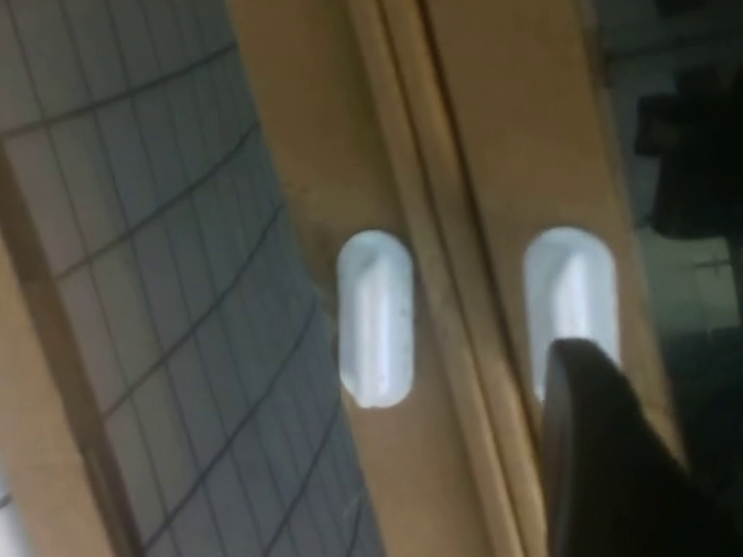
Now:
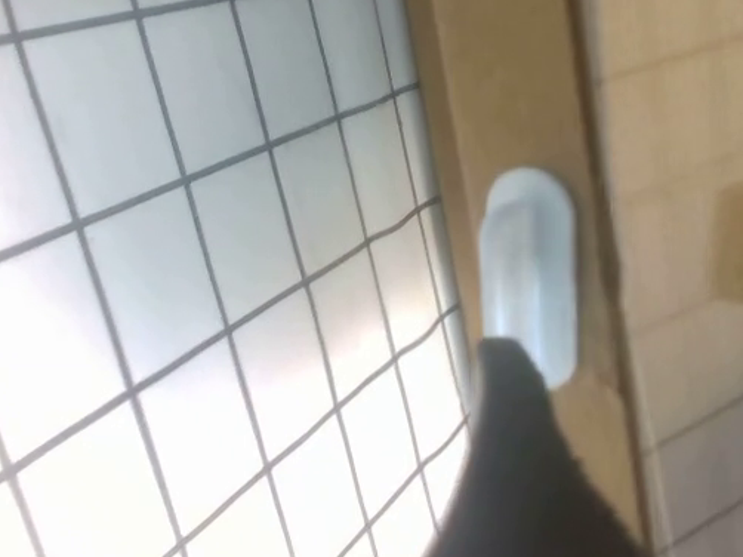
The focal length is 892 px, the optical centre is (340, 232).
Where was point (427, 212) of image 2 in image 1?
[3, 512]
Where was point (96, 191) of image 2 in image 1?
out of view
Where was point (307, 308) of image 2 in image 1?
out of view
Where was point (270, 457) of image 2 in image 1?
out of view
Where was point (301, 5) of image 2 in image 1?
out of view
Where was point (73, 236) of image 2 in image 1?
out of view
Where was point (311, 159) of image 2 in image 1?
out of view
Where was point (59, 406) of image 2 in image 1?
out of view
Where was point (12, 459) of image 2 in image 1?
out of view
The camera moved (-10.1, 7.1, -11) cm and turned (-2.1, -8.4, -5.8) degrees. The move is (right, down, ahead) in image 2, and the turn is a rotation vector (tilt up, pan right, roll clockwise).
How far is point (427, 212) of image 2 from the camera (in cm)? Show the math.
Same point in image 1: (3, 512)
Lens distortion: small
Corrected for the turn = (3, 512) rotated by (2.1, 8.4, 5.8) degrees = (125, 438)
Parallax in x = 125 - 427 = -302 px
Pixels from centre = 125 - 340 = -215 px
Depth = (focal length * move right - pixels from centre * move ahead) / parallax = (892 * (-10.1) - (-215) * (-11)) / (-302) = (-9009.2 - 2365) / (-302) = -11374.2 / (-302) = 37.7 cm
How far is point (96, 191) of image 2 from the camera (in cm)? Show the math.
Same point in image 1: out of view, so can't triangulate
Depth: about 24.5 cm
